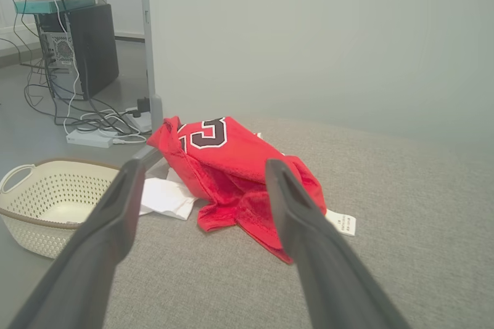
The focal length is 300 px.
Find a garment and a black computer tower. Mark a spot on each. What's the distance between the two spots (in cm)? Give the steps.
Garment: at (217, 155), depth ≈ 31.9 cm
Black computer tower: at (88, 24), depth ≈ 148.0 cm
Difference in the image plane ≈ 86.2 cm
Depth difference = 148.0 − 31.9 = 116.1 cm
Total distance = √(difference in the image plane² + depth difference²) = √(86.2² + 116.1²) = 144.6 cm
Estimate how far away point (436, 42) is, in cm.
63.6
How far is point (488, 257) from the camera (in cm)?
25.4
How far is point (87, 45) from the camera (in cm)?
152.0
